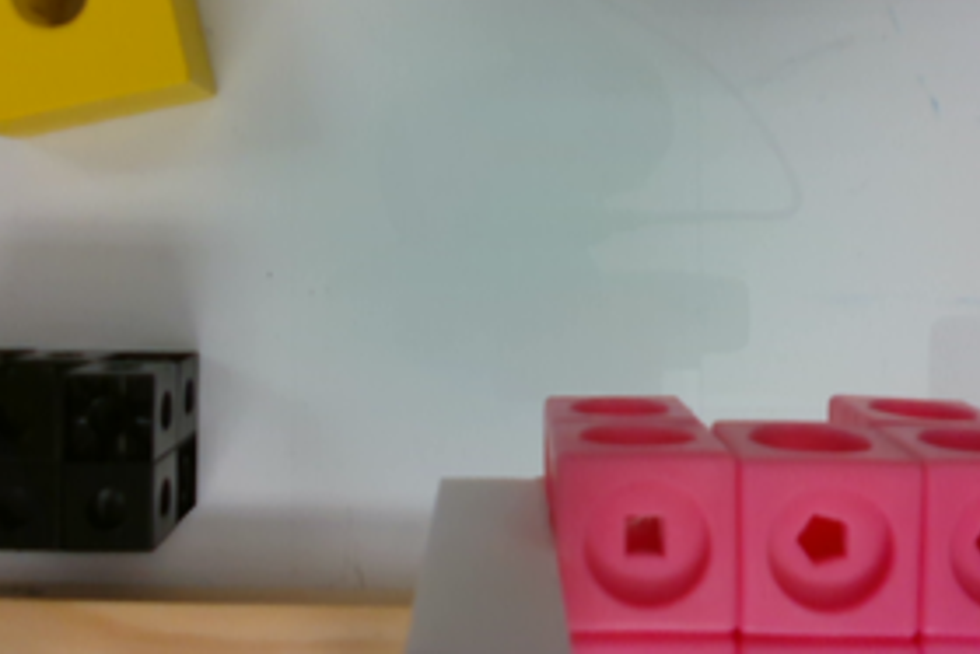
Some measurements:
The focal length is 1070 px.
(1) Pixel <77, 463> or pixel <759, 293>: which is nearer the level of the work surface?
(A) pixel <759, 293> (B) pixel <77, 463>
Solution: A
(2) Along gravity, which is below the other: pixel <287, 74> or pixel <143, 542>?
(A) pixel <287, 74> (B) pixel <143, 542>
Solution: A
